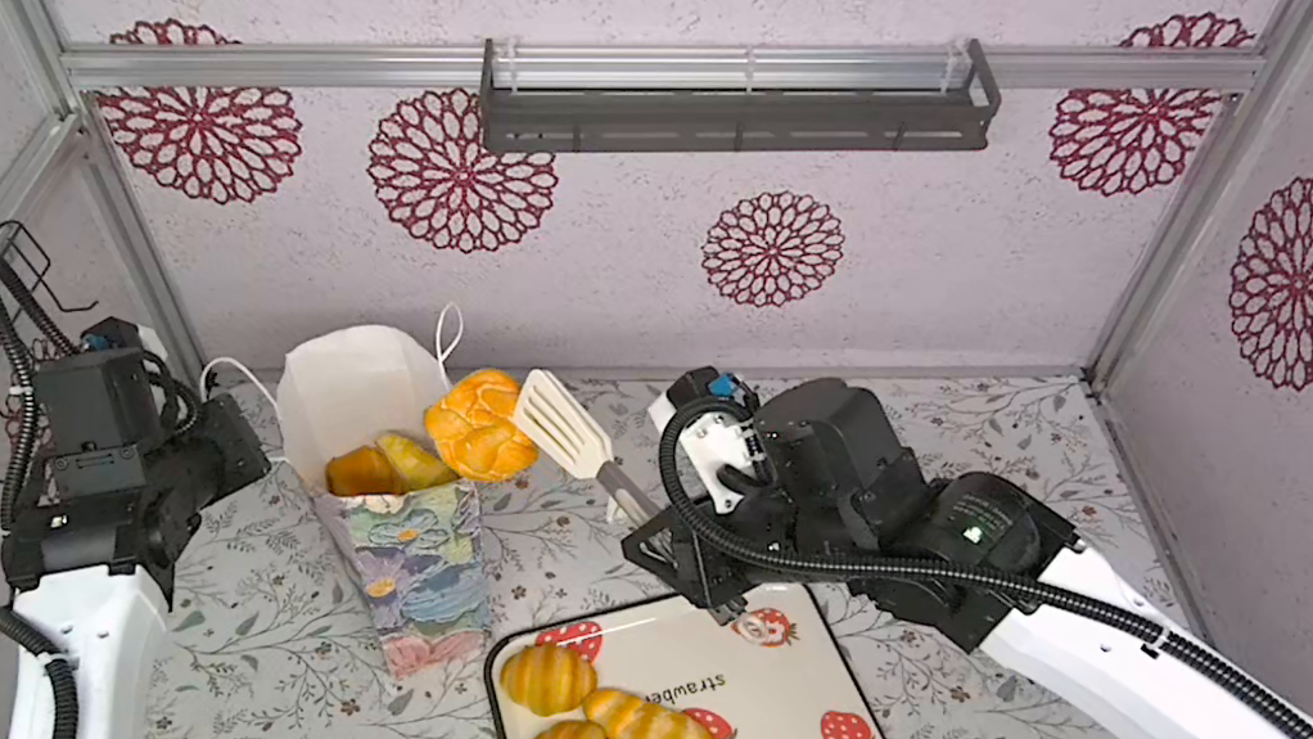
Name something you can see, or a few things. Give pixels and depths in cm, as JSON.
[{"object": "striped roll", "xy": [667, 735], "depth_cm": 89.2}]
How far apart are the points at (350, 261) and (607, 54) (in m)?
0.402
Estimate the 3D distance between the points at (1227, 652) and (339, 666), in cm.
95.1
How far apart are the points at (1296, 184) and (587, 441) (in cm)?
78.5
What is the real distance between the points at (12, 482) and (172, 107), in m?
0.591
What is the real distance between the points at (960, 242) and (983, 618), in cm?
77.9
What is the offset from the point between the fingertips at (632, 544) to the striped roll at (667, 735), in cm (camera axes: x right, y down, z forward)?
3.7, 19.4, 19.6
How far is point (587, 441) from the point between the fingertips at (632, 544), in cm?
8.2
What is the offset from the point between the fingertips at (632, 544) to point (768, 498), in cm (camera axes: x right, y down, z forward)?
8.4, -3.7, -9.1
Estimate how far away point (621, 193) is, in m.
1.088
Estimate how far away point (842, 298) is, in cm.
120.9
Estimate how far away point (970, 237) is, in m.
1.133
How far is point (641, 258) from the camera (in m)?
1.152
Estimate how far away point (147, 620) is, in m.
0.518
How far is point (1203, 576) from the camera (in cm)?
109.9
